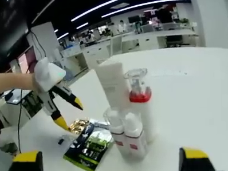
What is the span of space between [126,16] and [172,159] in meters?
5.612

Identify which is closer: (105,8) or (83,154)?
(83,154)

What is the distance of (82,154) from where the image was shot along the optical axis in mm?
259

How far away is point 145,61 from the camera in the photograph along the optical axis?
30.64 inches

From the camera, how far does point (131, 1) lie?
433.2 centimetres

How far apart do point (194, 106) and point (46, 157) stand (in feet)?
1.554

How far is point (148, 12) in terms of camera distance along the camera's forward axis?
4043 mm

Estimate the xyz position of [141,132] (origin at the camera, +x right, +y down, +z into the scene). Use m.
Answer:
(0.046, 0.078, 0.186)

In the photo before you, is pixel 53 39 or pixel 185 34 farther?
pixel 53 39

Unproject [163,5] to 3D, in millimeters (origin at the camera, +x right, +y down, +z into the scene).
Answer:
(2150, -3531, 4073)

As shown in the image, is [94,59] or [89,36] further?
[89,36]

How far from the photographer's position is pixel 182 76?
46.4 centimetres

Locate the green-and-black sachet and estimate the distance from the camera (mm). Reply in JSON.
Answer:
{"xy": [89, 150], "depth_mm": 269}

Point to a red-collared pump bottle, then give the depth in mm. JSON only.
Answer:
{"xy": [139, 101], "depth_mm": 200}

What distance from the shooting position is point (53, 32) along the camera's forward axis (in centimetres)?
404.0

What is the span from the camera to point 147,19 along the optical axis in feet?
13.671

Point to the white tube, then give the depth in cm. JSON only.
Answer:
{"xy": [115, 87], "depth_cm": 22.2}

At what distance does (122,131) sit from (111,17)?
18.887ft

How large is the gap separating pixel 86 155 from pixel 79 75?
3.616 meters

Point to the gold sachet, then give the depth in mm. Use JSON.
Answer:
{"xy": [78, 127], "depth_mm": 370}

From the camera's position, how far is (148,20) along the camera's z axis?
412.1 cm
